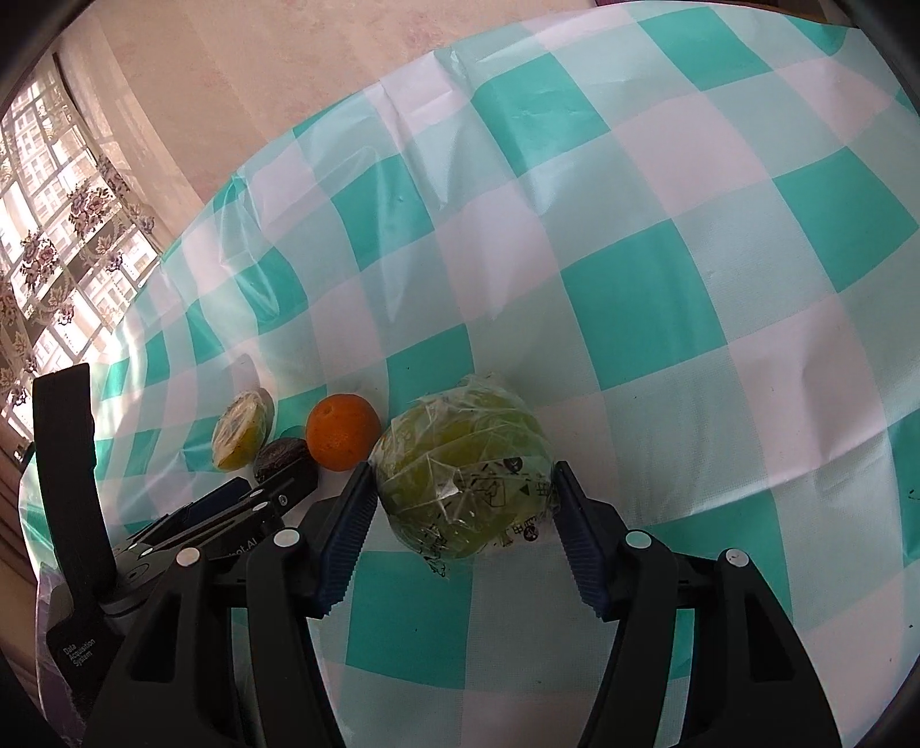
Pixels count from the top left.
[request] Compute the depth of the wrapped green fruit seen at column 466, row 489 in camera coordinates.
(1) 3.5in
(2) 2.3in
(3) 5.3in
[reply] (1)
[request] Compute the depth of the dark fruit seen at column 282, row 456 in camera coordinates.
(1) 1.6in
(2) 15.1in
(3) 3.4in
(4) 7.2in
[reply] (4)
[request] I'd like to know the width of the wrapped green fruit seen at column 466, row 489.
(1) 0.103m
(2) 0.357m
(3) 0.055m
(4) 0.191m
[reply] (3)
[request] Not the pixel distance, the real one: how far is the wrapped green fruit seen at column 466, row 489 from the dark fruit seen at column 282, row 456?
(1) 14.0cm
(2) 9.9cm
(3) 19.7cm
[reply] (1)
